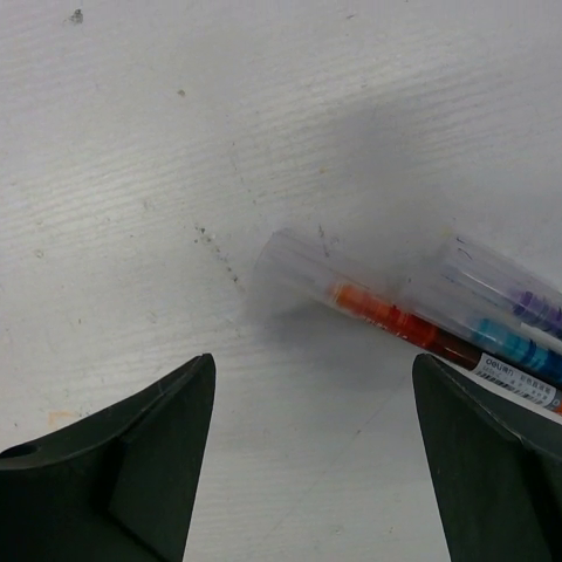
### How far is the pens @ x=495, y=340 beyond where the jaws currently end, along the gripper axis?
0.8 cm

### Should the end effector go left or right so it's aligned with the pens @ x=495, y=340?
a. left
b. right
b.

